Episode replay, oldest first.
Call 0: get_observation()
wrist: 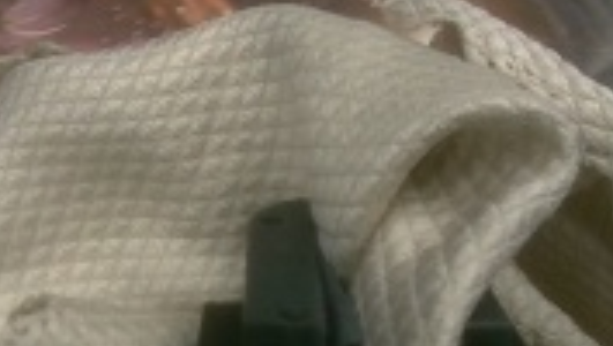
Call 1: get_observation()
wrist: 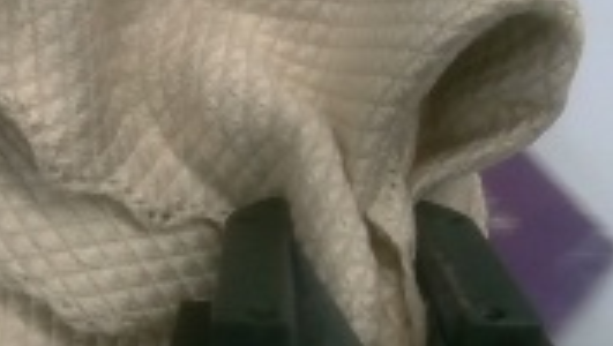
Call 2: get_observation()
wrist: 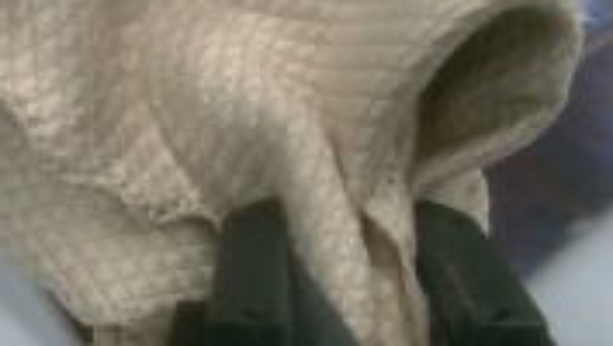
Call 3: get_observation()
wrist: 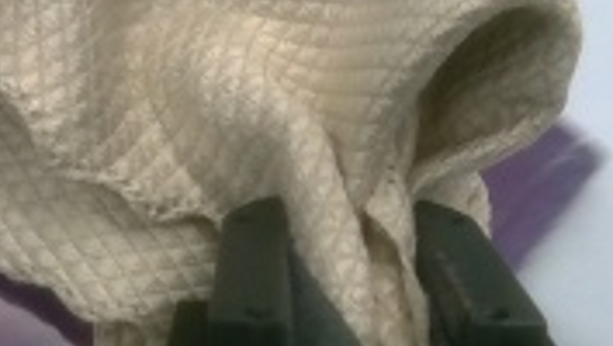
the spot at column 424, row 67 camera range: 0.085 meters
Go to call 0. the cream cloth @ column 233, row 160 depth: 0.096 meters
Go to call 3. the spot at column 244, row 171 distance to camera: 0.090 meters
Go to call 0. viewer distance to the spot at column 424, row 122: 0.085 meters
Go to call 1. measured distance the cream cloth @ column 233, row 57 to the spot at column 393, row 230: 0.029 meters
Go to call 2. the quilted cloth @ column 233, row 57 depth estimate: 0.093 meters
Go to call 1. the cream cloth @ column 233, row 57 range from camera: 0.094 meters
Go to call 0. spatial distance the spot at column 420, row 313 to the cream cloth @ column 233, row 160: 0.032 meters
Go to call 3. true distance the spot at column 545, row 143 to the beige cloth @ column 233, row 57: 0.078 meters
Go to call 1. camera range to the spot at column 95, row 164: 0.090 meters
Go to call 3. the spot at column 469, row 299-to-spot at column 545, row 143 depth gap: 0.073 meters
